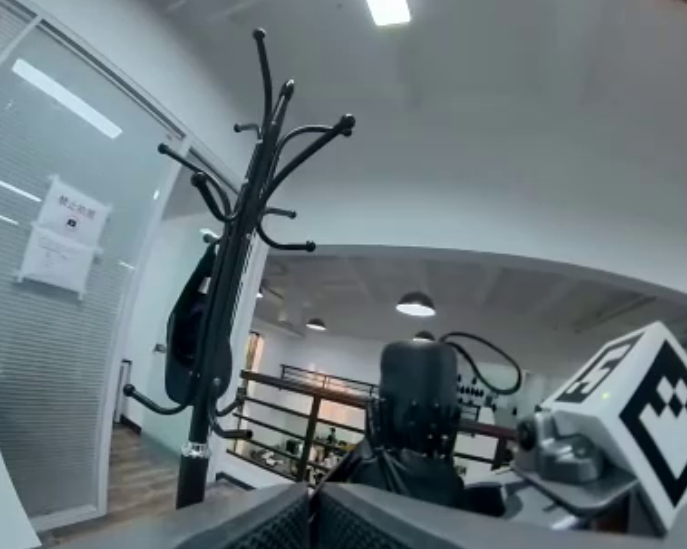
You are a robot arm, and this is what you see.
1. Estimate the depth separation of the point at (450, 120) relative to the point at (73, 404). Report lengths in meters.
1.44 m
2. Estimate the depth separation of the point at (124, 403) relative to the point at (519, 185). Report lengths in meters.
0.31 m
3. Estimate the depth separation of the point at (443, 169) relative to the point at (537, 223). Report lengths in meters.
0.36 m
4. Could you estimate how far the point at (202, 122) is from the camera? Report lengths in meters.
1.69 m
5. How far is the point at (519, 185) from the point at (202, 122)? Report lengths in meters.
2.27 m
